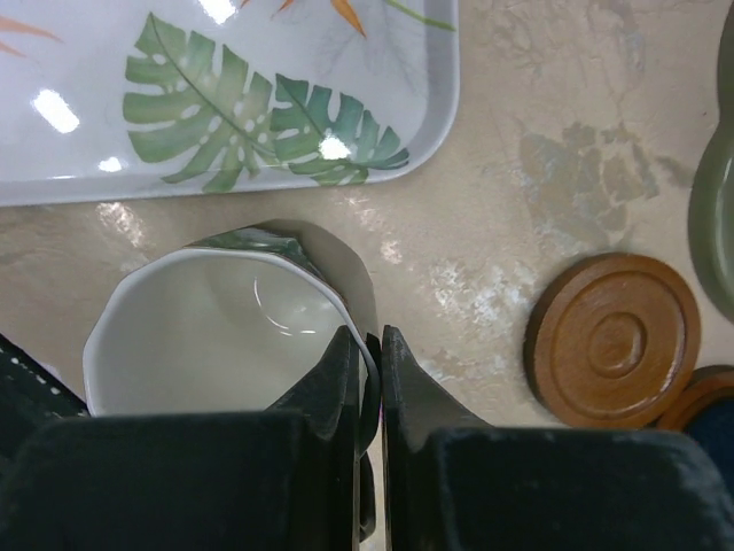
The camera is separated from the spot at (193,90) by 21.0 cm.
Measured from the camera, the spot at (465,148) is 23.9 cm away.
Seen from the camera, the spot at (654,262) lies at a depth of 25.6 cm.
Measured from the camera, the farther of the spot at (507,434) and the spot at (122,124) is the spot at (122,124).
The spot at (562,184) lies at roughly 25.1 cm from the camera.
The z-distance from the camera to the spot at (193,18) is 20.4 cm.
